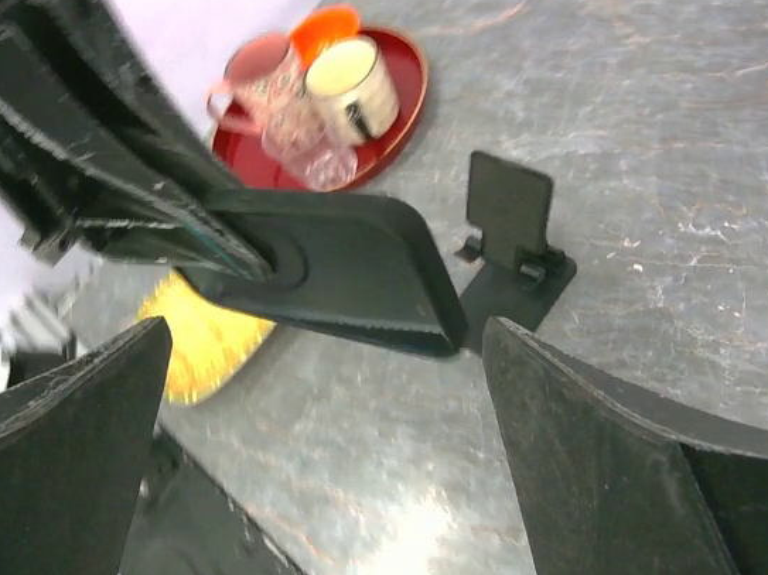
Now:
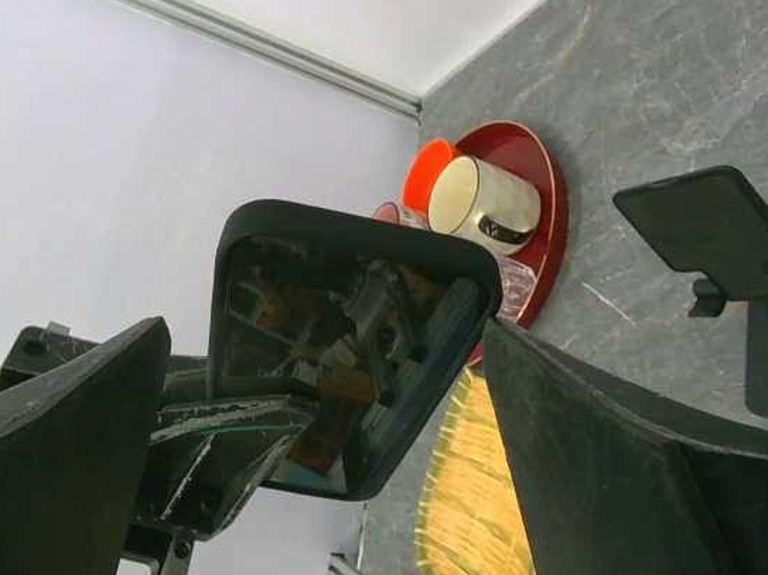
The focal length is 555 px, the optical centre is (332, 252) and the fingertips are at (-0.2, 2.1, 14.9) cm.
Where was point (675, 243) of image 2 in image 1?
[482, 203]
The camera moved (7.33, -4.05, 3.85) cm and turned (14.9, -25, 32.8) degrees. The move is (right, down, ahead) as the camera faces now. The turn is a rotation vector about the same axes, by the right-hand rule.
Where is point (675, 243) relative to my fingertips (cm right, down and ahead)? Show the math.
Same point in image 1: (482, 203)
Lens distortion: small
Without the rotation = (482, 203) rotated by (-14.9, 25, -32.8) degrees = (757, 178)
Disparity in x = 757 - 675 = 82 px
Pixels from centre = 757 - 332 = 425 px
Depth = (focal length * move right - pixels from centre * move ahead) / disparity = (555 * 7.33 - 425 * 3.85) / 82 = (4068.15 - 1636.25) / 82 = 2431.9 / 82 = 29.7 cm
Right of the camera ~ 18.6 cm
Down from the camera ~ -0.5 cm
From the fingertips = (right, down, depth) - fingertips = (18.6, -0.5, 29.7) - (-0.2, 2.1, 14.9) = (18.8, -2.6, 14.8) cm
Would closing now pinch that exact spot? no
